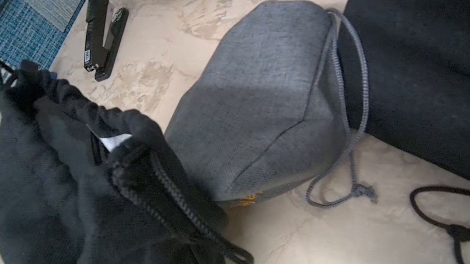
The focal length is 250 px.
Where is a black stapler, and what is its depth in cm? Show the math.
Location: (100, 36)
Edge pixels: (86, 33), (121, 36)
Size in pixels = √((121 − 86)² + (36 − 33)²) = 35 px
Actual size ≈ 6.2 cm
Depth = focal length × actual size / size in pixels = 250 × 6.2 / 35 = 44.3 cm
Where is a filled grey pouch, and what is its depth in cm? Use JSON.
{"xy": [264, 94], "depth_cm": 21.1}
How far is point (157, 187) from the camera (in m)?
0.108
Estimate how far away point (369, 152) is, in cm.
21.4
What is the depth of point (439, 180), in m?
0.186
